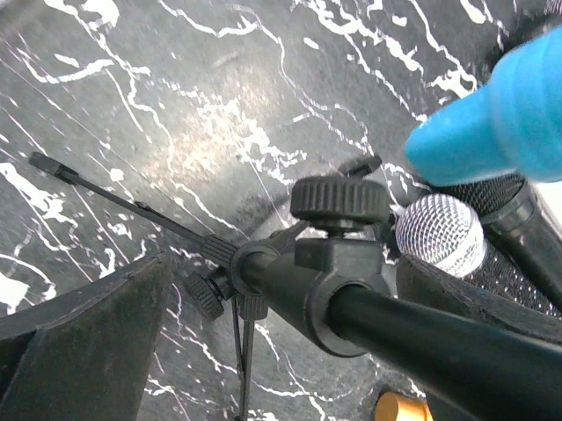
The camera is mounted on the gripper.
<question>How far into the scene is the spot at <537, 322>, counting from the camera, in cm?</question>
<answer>7.8 cm</answer>
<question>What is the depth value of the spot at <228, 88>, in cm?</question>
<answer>22.8 cm</answer>
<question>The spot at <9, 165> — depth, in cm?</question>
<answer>19.7 cm</answer>
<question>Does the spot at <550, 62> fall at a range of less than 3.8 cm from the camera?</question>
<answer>No</answer>
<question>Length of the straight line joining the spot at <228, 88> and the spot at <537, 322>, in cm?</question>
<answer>19.7 cm</answer>
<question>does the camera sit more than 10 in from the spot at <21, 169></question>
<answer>No</answer>
